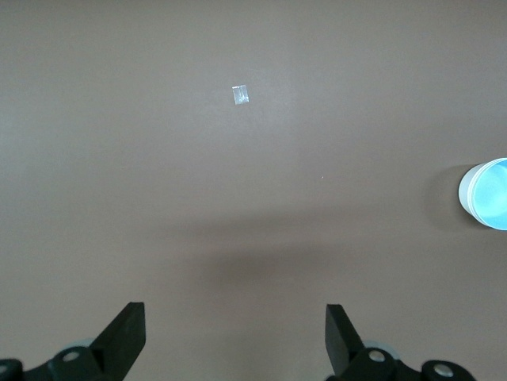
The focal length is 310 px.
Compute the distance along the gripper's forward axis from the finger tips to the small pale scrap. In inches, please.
15.1

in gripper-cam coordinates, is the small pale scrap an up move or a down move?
up

